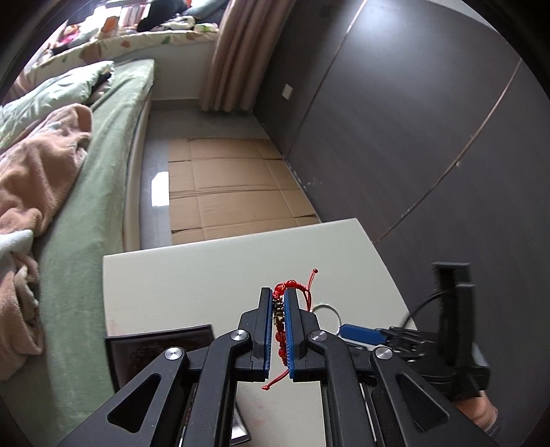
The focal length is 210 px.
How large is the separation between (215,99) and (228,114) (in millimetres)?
209

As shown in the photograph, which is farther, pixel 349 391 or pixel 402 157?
pixel 402 157

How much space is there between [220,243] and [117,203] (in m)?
0.255

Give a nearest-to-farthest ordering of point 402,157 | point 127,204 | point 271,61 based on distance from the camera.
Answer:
point 127,204 < point 402,157 < point 271,61

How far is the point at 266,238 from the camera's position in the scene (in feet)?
1.026

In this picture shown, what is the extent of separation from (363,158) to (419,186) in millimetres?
265

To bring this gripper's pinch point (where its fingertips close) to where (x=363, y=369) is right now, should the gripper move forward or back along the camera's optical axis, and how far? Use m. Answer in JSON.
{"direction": "back", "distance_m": 0.068}

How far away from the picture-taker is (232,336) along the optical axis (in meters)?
0.077

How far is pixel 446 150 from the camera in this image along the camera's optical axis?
0.444m

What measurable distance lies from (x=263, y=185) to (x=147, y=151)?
691 millimetres

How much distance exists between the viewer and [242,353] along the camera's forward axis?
0.073 m

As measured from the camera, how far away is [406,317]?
0.304 meters

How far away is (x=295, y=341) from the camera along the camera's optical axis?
3.02 inches

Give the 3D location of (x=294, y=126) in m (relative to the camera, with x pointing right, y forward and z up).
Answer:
(0.105, 1.094, 0.649)

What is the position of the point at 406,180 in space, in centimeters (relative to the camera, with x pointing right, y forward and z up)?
(44.0, 60.1, 19.9)

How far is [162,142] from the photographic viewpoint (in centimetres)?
102.3

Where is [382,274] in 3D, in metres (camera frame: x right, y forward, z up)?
(0.191, 0.344, -0.064)

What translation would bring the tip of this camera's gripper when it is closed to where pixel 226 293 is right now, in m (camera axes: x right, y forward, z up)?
(-0.061, 0.116, -0.031)

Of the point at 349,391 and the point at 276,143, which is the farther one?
the point at 276,143

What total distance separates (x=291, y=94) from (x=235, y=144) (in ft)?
1.530

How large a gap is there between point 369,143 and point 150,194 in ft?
3.094

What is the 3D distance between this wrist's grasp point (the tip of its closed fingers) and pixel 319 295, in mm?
173

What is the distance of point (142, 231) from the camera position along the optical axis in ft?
2.309

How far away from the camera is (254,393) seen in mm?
188

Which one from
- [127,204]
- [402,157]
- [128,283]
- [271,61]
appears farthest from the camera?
[271,61]

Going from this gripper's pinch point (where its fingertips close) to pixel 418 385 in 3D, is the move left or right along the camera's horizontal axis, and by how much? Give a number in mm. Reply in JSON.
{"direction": "right", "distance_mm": 47}
